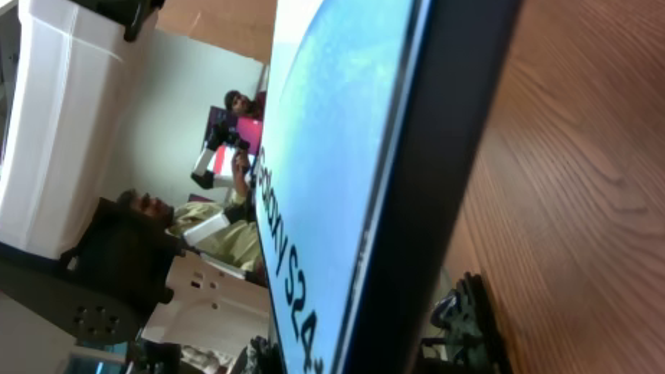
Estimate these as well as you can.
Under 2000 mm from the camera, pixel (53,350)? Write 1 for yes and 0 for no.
0

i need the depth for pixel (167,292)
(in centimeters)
around 34 cm

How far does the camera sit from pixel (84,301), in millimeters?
around 314 mm

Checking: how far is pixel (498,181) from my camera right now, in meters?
around 0.61 m

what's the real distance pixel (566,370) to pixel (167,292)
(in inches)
around 14 in

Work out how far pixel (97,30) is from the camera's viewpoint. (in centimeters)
around 23 cm

